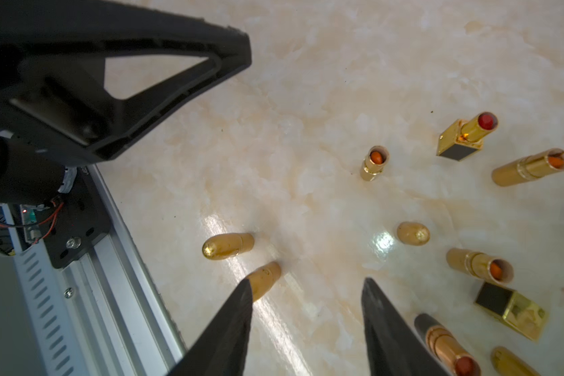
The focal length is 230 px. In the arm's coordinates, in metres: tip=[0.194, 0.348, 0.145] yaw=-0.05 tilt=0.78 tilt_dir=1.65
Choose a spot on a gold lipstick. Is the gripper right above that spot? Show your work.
Gold lipstick: pixel (462, 138)
Where the gripper would land: (324, 265)
Error right in the picture ≈ 0.123 m
Error up in the picture ≈ 0.101 m
Picture right, in the arm's axes = (cos(yaw), sin(yaw)) = (cos(-0.05), sin(-0.05)) = (0.999, -0.050)
Picture up, in the arm's axes = (-sin(yaw), cos(yaw)) = (0.050, 0.999)
Move = error right × picture right + error up × picture up = 0.123 × (0.999, -0.050) + 0.101 × (0.050, 0.999) = (0.128, 0.095) m
Target = tip + move = (0.194, 0.348) + (0.128, 0.095) = (0.322, 0.443) m
Length of the move = √(0.128² + 0.095²) = 0.159 m
Lined up (within 0.02 m)? 0.159 ≥ 0.02, so no
